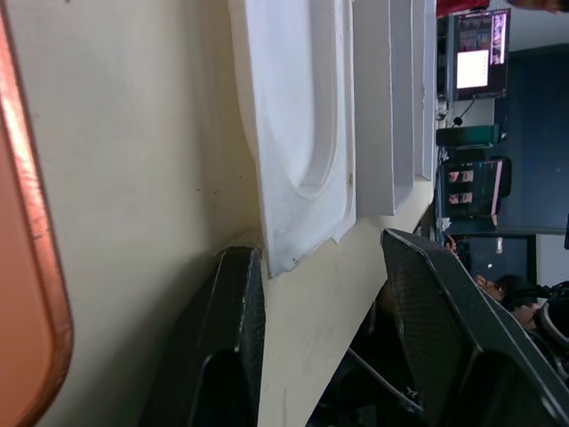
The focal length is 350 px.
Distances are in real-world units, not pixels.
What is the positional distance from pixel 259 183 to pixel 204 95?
0.082 ft

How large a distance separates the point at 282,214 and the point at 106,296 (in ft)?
0.155

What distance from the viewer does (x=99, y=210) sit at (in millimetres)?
63

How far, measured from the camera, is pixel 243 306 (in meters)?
0.071

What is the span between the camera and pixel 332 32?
0.428 ft

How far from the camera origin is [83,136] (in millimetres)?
60

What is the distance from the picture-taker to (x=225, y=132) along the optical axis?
0.296 ft

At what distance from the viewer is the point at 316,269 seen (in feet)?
0.467

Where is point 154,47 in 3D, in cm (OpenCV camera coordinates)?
(-2.6, -3.4, 7.0)

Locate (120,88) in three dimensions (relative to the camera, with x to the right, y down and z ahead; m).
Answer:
(-0.031, -0.024, 0.066)

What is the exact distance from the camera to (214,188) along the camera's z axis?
0.286 ft

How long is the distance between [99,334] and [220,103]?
0.058 m

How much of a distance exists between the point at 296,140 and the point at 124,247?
7.1 cm

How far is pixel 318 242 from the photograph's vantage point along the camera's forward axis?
11.6cm

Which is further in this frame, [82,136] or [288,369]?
[288,369]

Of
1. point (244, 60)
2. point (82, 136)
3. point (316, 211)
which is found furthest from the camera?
point (316, 211)

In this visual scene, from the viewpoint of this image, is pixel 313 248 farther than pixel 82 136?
Yes

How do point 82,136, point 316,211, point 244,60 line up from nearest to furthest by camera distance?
1. point 82,136
2. point 244,60
3. point 316,211

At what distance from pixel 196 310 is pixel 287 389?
66mm

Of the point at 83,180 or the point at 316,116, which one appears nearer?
the point at 83,180

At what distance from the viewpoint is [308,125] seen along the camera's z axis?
12.9cm

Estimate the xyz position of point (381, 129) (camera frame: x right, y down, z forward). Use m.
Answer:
(0.049, -0.043, 0.176)

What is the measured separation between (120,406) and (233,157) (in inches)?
2.41
